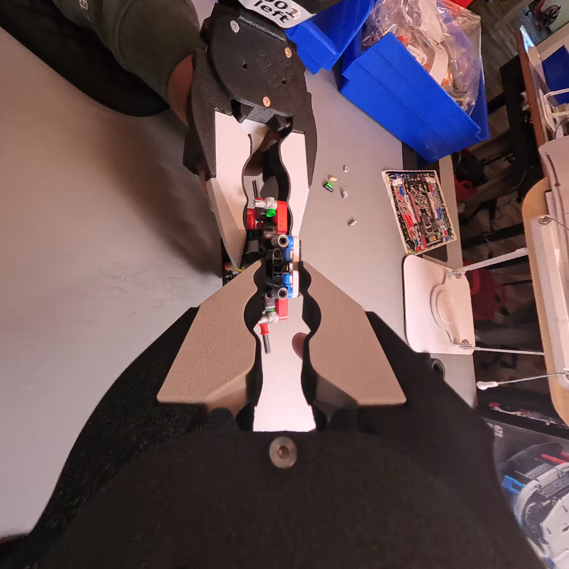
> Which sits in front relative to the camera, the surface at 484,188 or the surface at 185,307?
The surface at 185,307 is closest.
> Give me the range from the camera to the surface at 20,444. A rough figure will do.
0.16 metres.
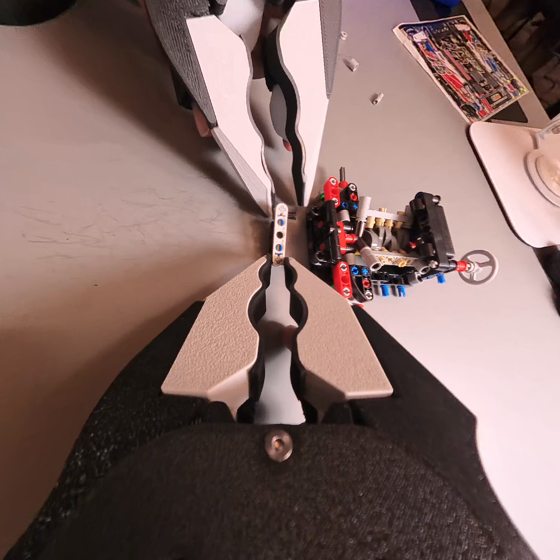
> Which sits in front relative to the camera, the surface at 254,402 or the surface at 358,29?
The surface at 254,402 is closest.
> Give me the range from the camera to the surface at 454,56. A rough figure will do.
0.33 metres.
